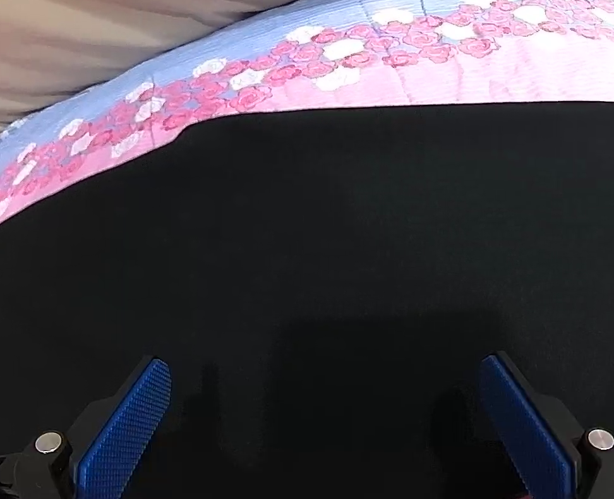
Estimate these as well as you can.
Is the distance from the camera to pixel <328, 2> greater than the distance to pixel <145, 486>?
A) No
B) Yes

B

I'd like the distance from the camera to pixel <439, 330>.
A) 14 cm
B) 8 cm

A

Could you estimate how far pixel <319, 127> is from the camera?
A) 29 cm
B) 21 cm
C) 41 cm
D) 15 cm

B

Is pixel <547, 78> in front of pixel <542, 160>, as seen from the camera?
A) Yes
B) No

B

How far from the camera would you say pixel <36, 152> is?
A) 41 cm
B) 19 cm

A

